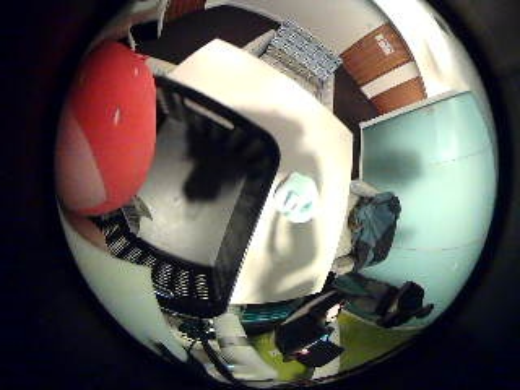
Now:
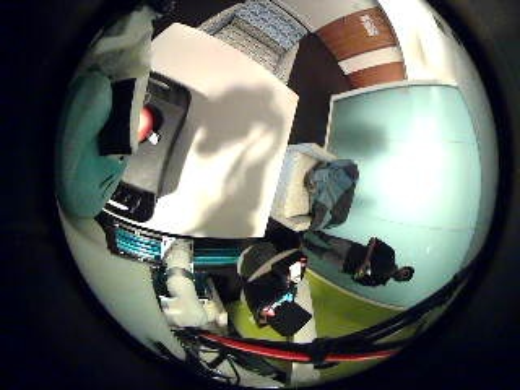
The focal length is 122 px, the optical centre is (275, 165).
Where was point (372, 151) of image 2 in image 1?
[406, 179]
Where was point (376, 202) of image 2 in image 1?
[412, 232]
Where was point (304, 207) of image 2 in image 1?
[347, 247]
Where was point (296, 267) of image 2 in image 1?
[333, 309]
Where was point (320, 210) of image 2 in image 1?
[363, 249]
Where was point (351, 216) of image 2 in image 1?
[392, 251]
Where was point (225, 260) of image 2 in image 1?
[276, 316]
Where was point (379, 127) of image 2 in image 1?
[410, 152]
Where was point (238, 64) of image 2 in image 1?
[298, 99]
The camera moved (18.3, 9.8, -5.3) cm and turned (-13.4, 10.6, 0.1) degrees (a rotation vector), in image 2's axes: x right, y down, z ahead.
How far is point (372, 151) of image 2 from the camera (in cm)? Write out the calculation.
Match in image 1: (406, 179)
Lens distortion: too large to triangulate
Depth ≈ 162.6 cm
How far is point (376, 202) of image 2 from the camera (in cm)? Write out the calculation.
Match in image 1: (412, 232)
Lens distortion: too large to triangulate
Depth ≈ 140.5 cm
